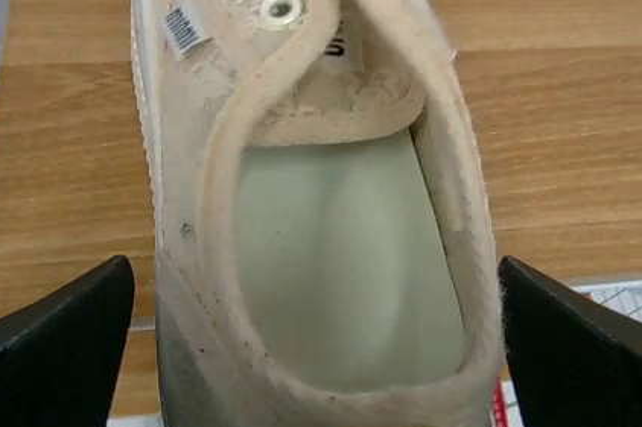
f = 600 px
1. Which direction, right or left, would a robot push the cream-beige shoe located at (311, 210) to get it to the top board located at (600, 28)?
right
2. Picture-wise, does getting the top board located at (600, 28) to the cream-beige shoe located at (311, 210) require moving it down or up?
down
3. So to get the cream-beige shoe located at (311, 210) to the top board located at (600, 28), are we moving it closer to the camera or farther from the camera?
farther
